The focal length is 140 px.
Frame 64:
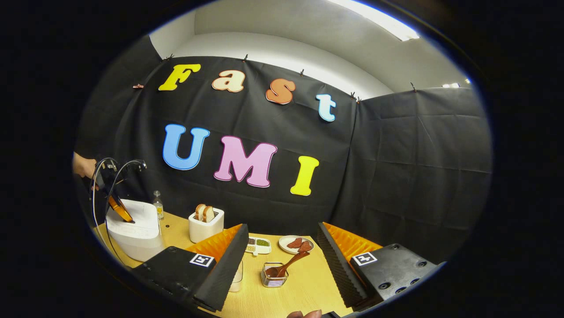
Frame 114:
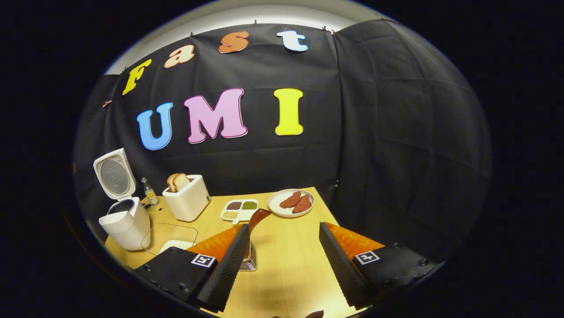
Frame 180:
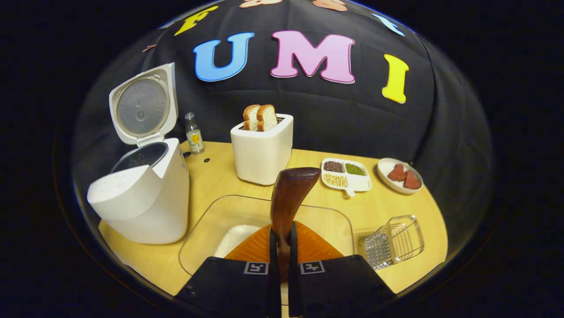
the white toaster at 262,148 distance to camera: 310 mm
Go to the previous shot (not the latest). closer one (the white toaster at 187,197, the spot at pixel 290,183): the white toaster at 187,197
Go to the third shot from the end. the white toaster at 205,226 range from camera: 471 mm
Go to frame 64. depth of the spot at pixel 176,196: 726 mm
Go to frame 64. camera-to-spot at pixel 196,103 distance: 756 mm
